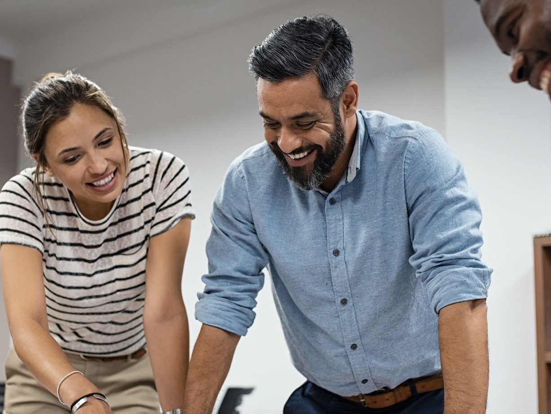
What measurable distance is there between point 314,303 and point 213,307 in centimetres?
25

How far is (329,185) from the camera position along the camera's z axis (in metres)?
1.74

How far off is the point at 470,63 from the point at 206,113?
1.75 m

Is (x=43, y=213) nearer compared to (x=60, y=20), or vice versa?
(x=43, y=213)

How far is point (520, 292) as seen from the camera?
3086 mm

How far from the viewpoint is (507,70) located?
130 inches

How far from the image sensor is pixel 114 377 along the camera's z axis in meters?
1.88

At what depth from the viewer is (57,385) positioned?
153 cm

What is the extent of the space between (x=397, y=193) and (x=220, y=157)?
2.78m

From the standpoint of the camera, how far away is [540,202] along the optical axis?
3.07 metres

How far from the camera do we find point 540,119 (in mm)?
3138

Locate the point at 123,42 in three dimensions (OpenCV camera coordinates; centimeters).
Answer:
(-105, -114, 483)

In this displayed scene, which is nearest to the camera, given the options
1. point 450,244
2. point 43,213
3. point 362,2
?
point 450,244

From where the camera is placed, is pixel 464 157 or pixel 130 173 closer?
pixel 130 173

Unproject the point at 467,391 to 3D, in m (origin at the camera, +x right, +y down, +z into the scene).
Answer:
(0.36, 0.35, 1.36)

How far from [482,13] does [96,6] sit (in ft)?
14.2

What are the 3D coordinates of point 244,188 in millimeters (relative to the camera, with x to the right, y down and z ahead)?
(-78, -47, 1772)

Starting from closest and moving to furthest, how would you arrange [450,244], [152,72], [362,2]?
1. [450,244]
2. [362,2]
3. [152,72]

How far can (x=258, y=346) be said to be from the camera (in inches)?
156

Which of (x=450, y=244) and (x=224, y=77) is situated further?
(x=224, y=77)

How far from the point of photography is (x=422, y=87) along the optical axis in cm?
361

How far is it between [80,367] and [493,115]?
2219mm

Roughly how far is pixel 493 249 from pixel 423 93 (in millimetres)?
899
